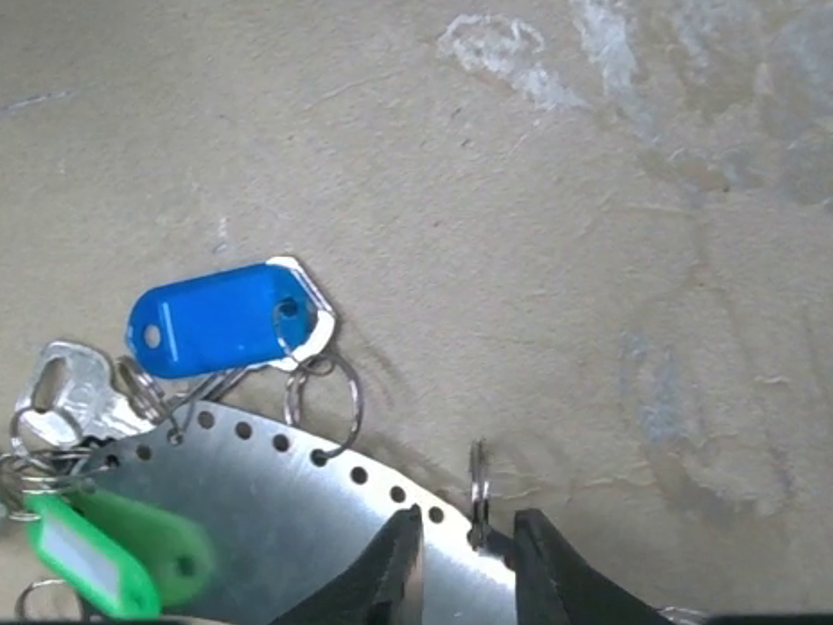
[request] Exceeds 0.36 in in width: the blue-headed key?
[reply] Yes
[request] The blue-headed key — depth? (Unit: inches) Roughly is fine.
[reply] Approximately 7 in
[request] Give me the range from the camera to the green tag @ (76, 548). (Unit: inches) Roughly is fine.
[reply] Approximately 7 in
